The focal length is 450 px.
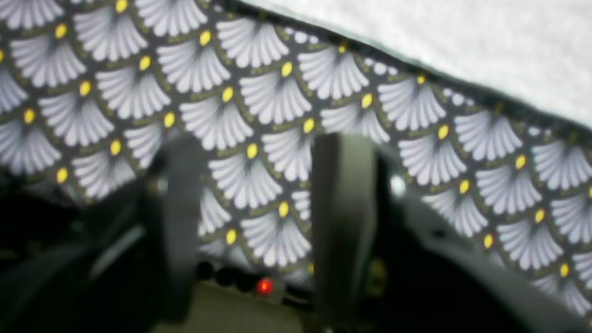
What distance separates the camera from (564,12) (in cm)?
22.1

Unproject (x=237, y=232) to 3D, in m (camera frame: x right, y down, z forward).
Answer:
(-0.026, 0.029, 0.197)

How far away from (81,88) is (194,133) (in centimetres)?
5.2

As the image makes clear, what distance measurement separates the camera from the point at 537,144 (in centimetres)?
21.9

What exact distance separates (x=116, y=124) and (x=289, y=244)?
0.092 metres

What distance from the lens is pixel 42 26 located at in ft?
0.623

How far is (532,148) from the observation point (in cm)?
21.8

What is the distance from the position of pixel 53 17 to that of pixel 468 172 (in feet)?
0.642

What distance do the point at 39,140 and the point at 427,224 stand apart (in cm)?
16.9

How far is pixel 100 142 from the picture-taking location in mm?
191

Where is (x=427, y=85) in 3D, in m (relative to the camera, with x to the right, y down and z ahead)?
(0.059, -0.036, 0.213)

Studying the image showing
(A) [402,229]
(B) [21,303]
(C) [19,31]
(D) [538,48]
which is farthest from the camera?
(D) [538,48]

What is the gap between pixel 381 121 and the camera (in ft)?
0.686

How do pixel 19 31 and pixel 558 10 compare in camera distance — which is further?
pixel 558 10

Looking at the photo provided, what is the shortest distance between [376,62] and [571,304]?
0.477 feet

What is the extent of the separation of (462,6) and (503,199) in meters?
0.090

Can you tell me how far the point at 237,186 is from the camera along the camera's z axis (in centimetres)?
19.8

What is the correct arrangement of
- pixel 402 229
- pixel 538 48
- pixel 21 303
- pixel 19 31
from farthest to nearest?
pixel 538 48 > pixel 19 31 > pixel 402 229 > pixel 21 303

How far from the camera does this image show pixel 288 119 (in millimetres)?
203

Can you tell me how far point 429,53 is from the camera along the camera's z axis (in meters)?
0.212

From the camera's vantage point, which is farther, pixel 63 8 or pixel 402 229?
pixel 63 8

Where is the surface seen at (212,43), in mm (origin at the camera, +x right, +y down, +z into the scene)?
(-37, -53, 200)
